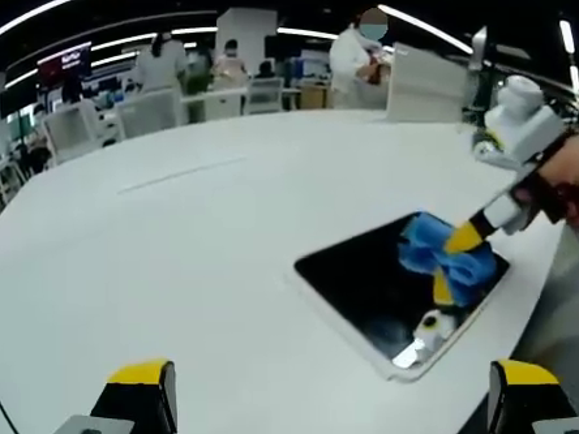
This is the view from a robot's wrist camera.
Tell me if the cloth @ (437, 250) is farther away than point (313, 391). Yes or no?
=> yes
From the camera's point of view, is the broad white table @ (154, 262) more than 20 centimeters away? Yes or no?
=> yes
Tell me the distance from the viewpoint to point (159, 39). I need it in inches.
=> The camera sees point (159, 39) at a depth of 71.3 inches.
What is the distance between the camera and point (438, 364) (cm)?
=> Point (438, 364) has a depth from the camera of 16.9 centimeters.
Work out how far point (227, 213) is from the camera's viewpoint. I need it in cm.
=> From the viewpoint of this photo, point (227, 213) is 38.9 centimeters away.
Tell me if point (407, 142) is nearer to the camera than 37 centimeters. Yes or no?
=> no
